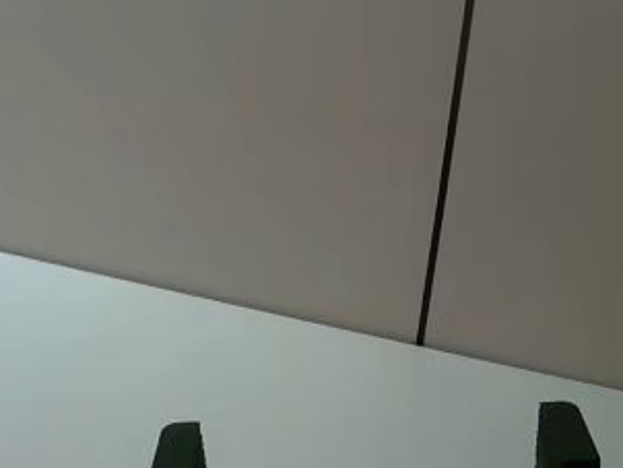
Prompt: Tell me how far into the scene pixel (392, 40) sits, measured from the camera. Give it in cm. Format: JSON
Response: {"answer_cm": 38.3}

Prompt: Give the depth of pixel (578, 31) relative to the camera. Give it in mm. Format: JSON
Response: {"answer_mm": 355}

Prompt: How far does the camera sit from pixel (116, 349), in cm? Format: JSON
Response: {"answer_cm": 45.1}

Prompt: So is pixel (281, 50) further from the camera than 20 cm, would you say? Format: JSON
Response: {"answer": true}

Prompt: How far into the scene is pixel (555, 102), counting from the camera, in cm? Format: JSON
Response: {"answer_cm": 37.4}

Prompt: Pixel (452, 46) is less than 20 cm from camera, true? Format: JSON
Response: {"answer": false}

